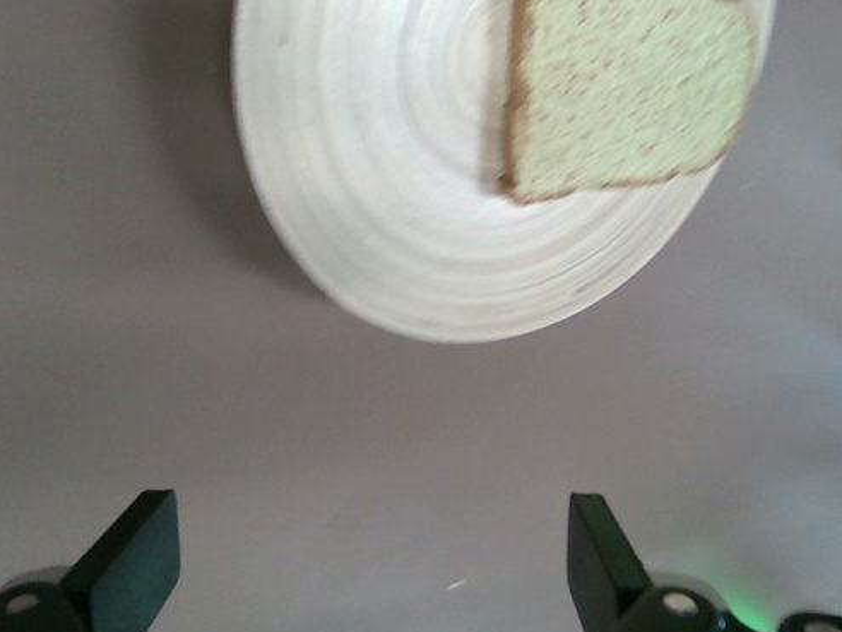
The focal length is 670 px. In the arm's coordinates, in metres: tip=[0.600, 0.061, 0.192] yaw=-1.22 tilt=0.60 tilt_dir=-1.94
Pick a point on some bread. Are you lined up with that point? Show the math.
Bread: at (632, 69)
Going straight down, the gripper lands at: (202, 250)
Error right in the picture ≈ 0.228 m
Error up in the picture ≈ 0.068 m
Picture right, in the arm's axes = (cos(yaw), sin(yaw)) = (cos(-1.22), sin(-1.22)) = (0.344, -0.939)
Picture up, in the arm's axes = (-sin(yaw), cos(yaw)) = (0.939, 0.344)
Move = error right × picture right + error up × picture up = 0.228 × (0.344, -0.939) + 0.068 × (0.939, 0.344) = (0.142, -0.191) m
New position = tip + move = (0.600, 0.061) + (0.142, -0.191) = (0.742, -0.130) m
Distance to move = √(0.142² + (-0.191)²) = 0.238 m
Lined up (within 0.02 m)? 0.238 ≥ 0.02, so no
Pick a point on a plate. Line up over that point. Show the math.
Plate: at (372, 12)
Going straight down, the gripper lands at: (202, 250)
Error right in the picture ≈ 0.087 m
Error up in the picture ≈ 0.102 m
Picture right, in the arm's axes = (cos(yaw), sin(yaw)) = (cos(-1.22), sin(-1.22)) = (0.344, -0.939)
Picture up, in the arm's axes = (-sin(yaw), cos(yaw)) = (0.939, 0.344)
Move = error right × picture right + error up × picture up = 0.087 × (0.344, -0.939) + 0.102 × (0.939, 0.344) = (0.126, -0.047) m
New position = tip + move = (0.600, 0.061) + (0.126, -0.047) = (0.726, 0.014) m
Distance to move = √(0.126² + (-0.047)²) = 0.134 m
Lined up before the move (within 0.02 m)? 0.134 ≥ 0.02, so no
